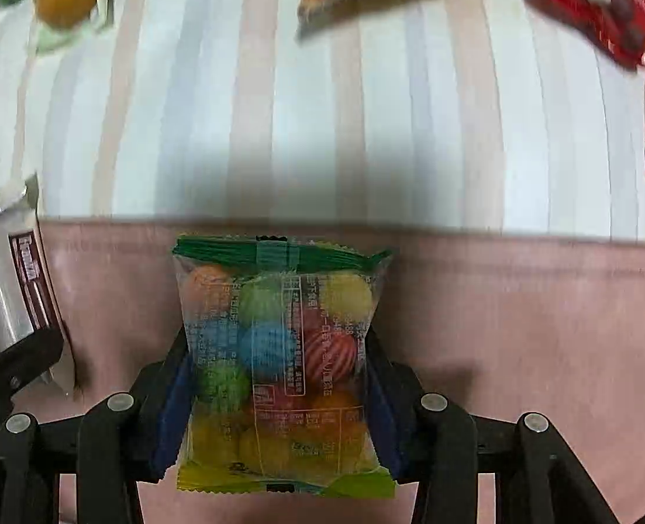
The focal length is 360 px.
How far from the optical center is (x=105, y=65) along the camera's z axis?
0.396ft

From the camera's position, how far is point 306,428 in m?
0.103

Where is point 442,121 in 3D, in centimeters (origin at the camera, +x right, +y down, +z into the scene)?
(4.0, -4.5, 10.7)

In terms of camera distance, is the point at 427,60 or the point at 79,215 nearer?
the point at 427,60

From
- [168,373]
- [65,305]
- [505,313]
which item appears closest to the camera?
[168,373]

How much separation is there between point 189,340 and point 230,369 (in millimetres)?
15

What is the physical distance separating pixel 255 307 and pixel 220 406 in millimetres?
33

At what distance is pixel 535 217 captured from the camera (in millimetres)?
104

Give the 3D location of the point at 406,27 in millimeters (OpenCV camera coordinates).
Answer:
(32, -80, 104)

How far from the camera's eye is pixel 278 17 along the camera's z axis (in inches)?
4.33

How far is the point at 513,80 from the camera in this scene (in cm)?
9.9

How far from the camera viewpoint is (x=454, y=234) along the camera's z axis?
11.1cm

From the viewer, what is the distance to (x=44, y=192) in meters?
0.130

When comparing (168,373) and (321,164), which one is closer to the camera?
(168,373)

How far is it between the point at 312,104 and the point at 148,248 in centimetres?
8.1

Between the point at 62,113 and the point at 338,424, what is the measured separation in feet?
0.571

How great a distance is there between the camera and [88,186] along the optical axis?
127 mm

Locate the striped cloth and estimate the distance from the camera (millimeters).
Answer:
[254, 106], 116 millimeters
